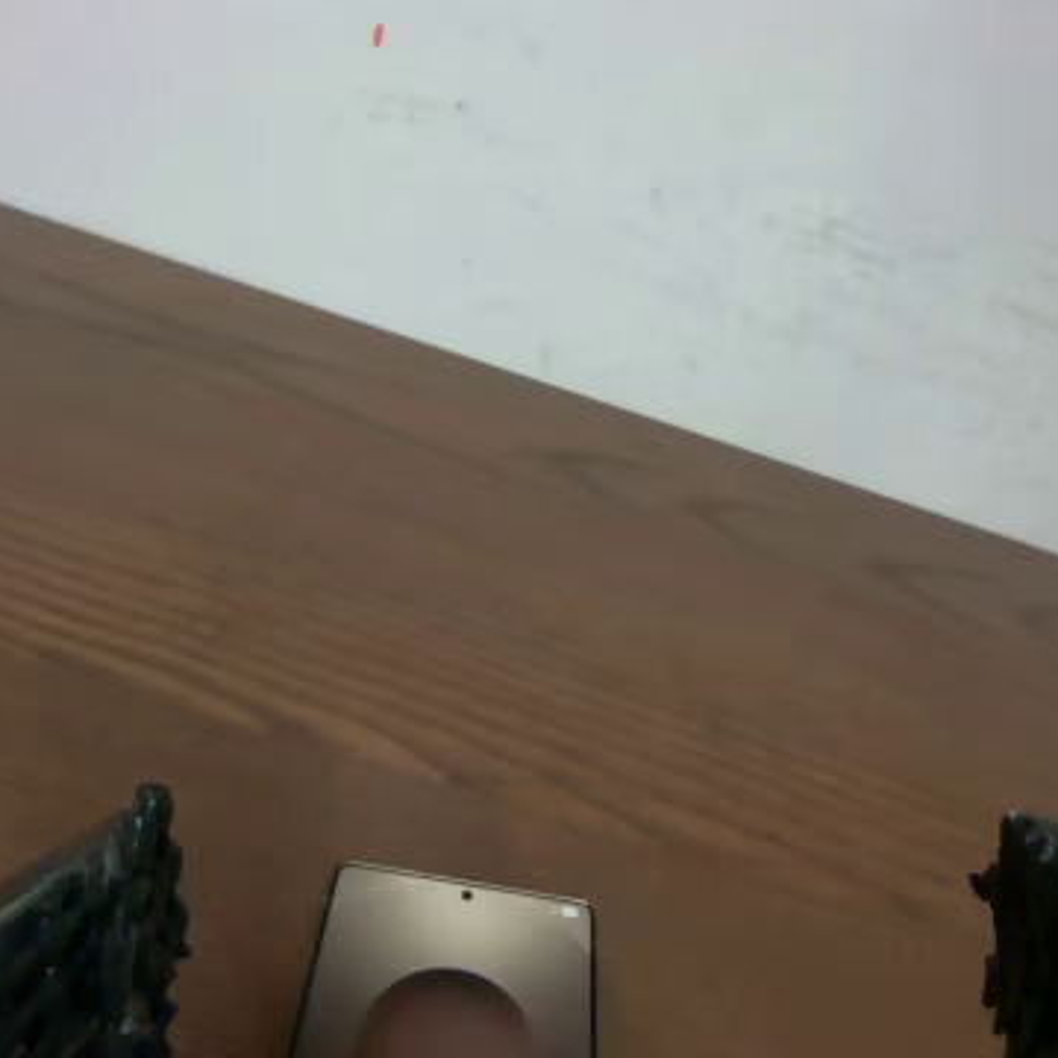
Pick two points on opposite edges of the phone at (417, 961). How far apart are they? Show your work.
Physical size ≈ 7.5 cm
Edges: (315, 961), (592, 961)
Size in the image = 592 − 315 = 277 px
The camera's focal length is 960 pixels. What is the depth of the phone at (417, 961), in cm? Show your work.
Distance = focal length × physical size ÷ size in the image = 960 × 7.5 ÷ 277 = 26.0 cm
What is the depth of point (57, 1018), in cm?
7.4
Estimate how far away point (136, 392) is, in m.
0.451
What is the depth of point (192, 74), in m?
0.534
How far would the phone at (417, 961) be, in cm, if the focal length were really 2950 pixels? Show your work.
Distance = focal length × physical size ÷ size in the image = 2950 × 7.5 ÷ 277 = 79.9 cm
